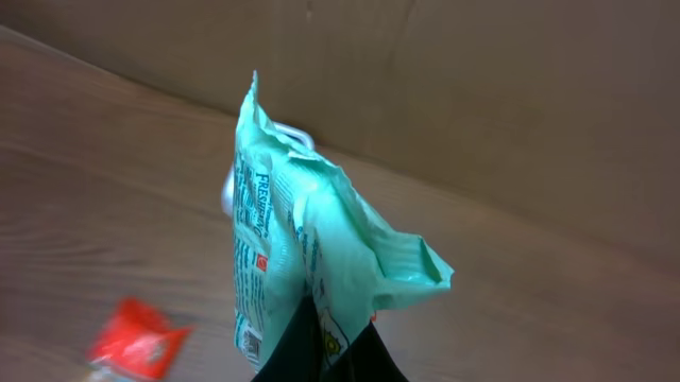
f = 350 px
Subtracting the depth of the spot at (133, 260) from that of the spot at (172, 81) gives nine centimetres.
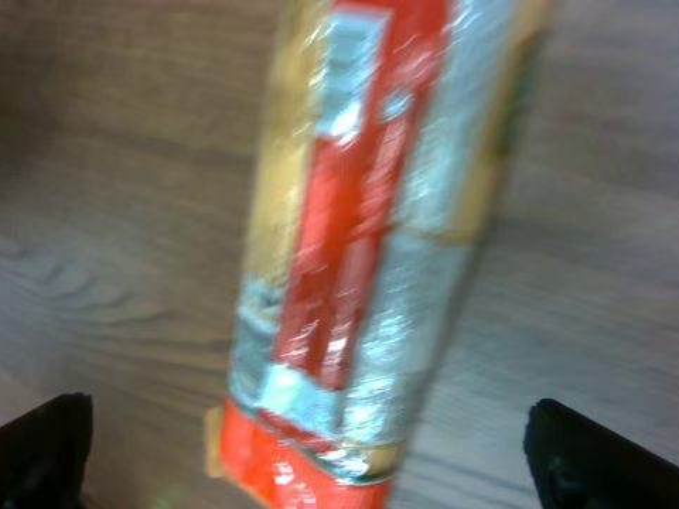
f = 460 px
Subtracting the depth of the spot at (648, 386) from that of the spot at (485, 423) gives three centimetres.
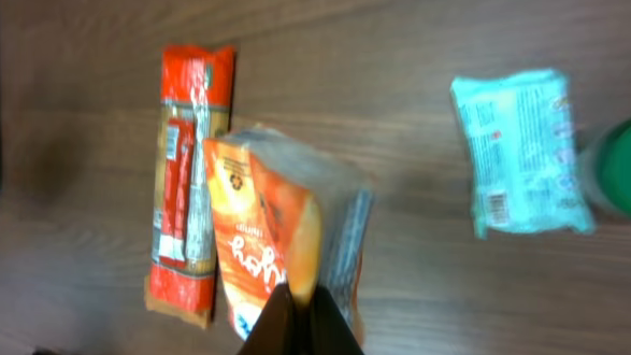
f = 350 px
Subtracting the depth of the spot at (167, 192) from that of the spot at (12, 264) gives seventeen centimetres.
